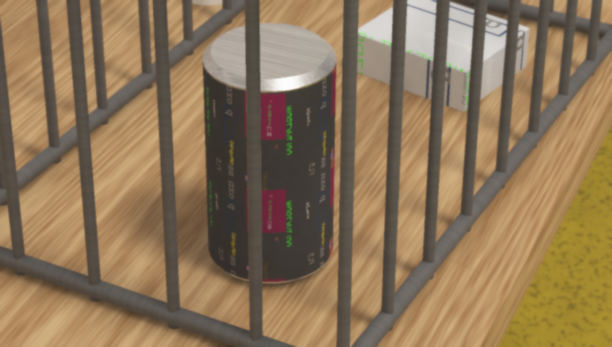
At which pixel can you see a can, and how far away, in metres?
[284,152], 0.815 metres

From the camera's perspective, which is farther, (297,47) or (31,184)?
(31,184)

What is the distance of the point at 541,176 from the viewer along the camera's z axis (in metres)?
0.951

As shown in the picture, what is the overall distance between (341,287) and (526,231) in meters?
0.177

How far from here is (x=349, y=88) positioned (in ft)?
2.315

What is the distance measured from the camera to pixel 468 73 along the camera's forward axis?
0.997 meters

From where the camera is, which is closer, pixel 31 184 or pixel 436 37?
pixel 436 37

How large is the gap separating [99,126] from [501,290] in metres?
0.273

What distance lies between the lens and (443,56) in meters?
0.796

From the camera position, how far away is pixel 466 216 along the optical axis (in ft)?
2.945

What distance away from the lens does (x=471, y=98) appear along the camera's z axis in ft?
2.819

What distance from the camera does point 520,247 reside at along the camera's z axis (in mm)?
892

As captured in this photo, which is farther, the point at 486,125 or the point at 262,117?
the point at 486,125

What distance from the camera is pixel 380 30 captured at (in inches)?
40.92

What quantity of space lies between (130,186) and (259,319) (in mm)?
171

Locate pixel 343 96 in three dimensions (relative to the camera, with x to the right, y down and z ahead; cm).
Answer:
(1.6, -3.3, 70.9)

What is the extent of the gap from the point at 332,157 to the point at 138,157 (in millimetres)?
164

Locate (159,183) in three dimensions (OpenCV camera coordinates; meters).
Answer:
(-0.083, 0.006, 0.943)
